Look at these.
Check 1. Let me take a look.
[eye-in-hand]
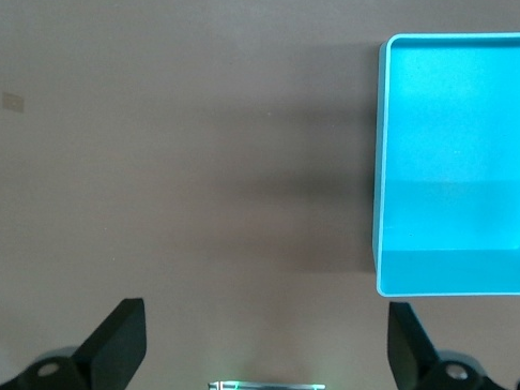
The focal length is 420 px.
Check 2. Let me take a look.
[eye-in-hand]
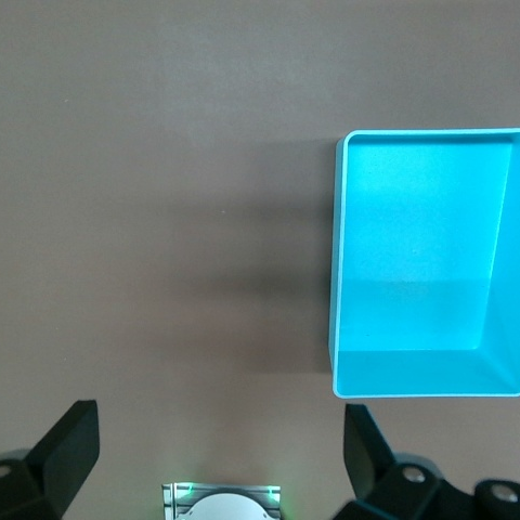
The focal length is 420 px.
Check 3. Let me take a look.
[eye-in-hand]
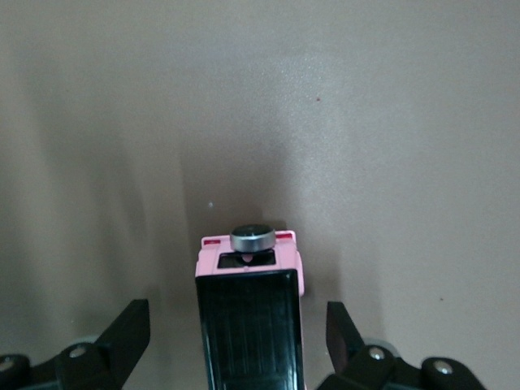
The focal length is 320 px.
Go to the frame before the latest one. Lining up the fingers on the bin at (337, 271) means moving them 112 mm right and 11 mm up.
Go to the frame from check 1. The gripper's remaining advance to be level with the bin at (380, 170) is 336 mm.
